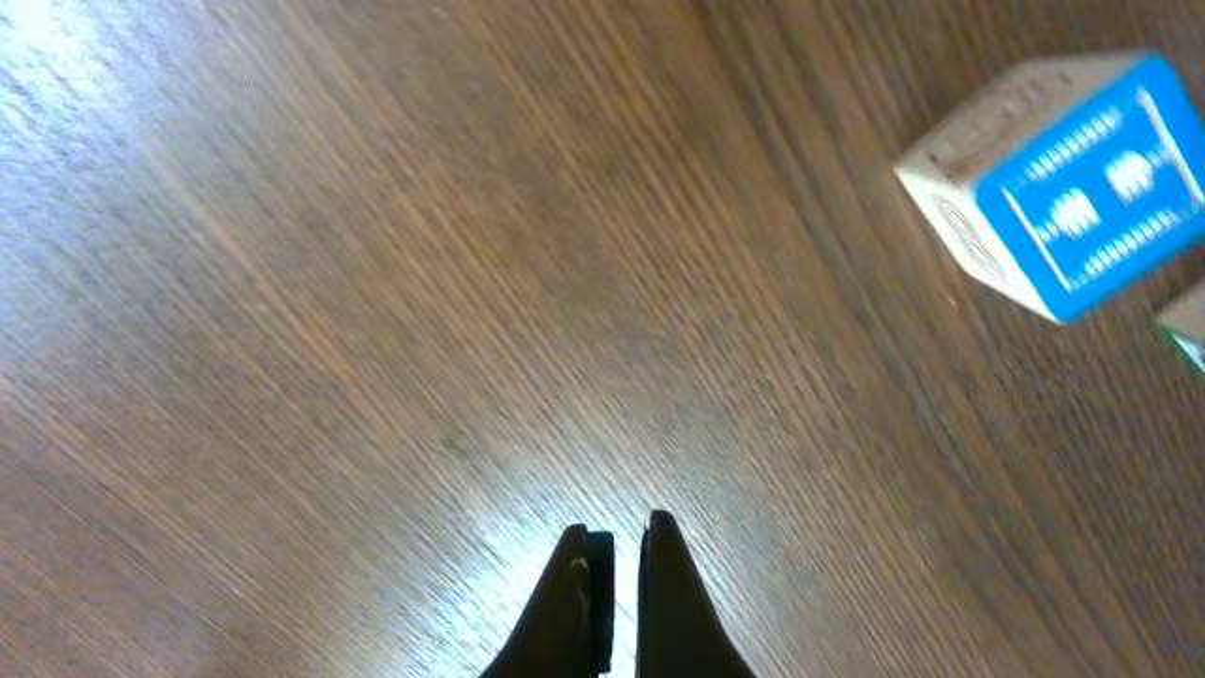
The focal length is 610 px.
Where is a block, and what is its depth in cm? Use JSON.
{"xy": [1051, 177], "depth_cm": 9.2}
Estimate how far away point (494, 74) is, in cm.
11.8
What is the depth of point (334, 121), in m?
0.123
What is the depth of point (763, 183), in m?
0.124
